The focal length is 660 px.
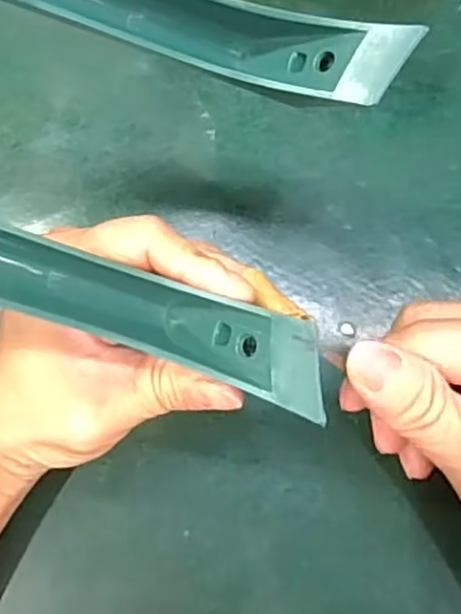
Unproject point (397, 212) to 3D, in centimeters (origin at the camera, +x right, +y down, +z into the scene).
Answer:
(8.5, -5.0, 34.4)

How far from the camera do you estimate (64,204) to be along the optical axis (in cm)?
33.7

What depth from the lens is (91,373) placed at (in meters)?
0.234

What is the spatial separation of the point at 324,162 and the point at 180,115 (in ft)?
0.266

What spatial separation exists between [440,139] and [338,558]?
20.8 cm

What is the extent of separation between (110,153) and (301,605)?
228mm

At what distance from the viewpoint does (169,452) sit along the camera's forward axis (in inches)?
12.69

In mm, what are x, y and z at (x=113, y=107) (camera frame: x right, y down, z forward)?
(-64, -109, 347)

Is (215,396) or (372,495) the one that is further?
(372,495)

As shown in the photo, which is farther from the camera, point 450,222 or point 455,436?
point 450,222

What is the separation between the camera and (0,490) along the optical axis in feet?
0.852

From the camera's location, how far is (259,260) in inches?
13.37

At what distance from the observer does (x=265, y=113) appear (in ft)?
1.140

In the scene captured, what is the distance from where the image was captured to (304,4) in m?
0.357

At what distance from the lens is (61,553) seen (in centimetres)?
31.5

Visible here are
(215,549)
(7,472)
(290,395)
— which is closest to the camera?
(290,395)

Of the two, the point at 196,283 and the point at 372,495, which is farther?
the point at 372,495

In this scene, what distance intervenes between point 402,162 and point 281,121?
0.218 ft

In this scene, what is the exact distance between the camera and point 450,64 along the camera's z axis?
1.153 ft

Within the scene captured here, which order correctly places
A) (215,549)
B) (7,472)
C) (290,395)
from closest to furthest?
(290,395) < (7,472) < (215,549)

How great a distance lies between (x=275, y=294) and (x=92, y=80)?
7.42 inches

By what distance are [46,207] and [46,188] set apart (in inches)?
0.41

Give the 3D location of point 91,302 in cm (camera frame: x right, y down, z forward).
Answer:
(-4.9, -0.3, 23.0)
